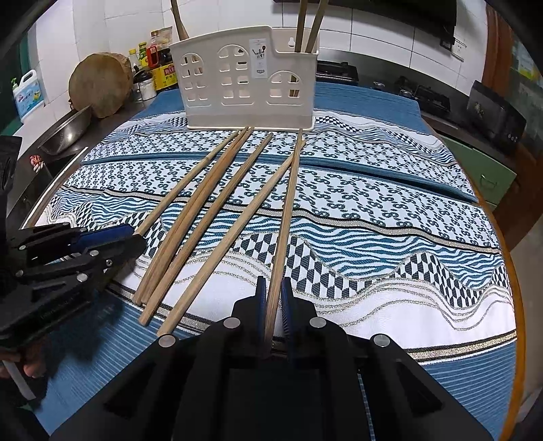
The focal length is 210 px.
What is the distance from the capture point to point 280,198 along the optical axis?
178 millimetres

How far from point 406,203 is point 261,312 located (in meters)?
0.169

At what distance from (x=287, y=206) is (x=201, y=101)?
0.205 metres

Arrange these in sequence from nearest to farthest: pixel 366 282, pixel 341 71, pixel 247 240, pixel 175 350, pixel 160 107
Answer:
1. pixel 175 350
2. pixel 366 282
3. pixel 247 240
4. pixel 160 107
5. pixel 341 71

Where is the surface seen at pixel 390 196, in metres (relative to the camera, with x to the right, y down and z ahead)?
(0.116, -0.033, 0.175)

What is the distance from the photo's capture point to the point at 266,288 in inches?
5.11

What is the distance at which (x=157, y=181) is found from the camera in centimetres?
20.4

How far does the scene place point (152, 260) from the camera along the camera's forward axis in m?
0.141

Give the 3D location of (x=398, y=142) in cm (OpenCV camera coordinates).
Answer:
(18.1, -12.4, 23.5)

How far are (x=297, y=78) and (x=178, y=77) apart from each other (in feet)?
0.540

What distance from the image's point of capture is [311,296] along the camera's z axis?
0.409 ft

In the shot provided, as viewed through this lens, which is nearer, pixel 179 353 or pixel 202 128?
pixel 179 353

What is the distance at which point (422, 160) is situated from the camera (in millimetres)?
211

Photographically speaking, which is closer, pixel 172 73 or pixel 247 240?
pixel 247 240

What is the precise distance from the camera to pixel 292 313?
89 mm

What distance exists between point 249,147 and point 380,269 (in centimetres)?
18.7

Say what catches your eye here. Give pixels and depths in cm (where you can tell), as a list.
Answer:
- stove (424,95): 53.7 cm
- wooden chopping block (100,88)
- metal bowl (66,132)

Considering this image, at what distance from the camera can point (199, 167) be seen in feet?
0.683
